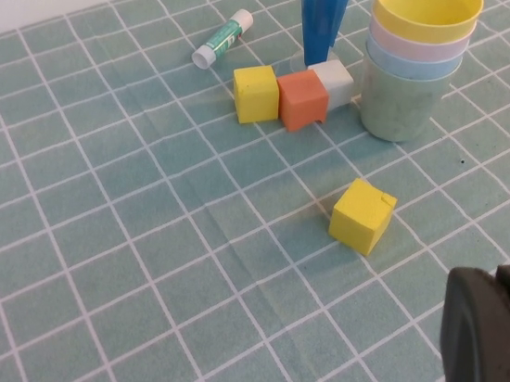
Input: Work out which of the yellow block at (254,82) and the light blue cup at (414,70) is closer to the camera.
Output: The nearer one is the light blue cup.
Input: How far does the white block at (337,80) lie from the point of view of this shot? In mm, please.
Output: Maybe 502 millimetres.
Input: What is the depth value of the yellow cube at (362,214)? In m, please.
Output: 0.404 metres from the camera.
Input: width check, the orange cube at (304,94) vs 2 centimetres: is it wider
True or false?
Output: true
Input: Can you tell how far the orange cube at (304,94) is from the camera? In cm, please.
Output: It's roughly 47.9 centimetres from the lens.
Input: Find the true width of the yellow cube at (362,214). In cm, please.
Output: About 4.0 centimetres across.
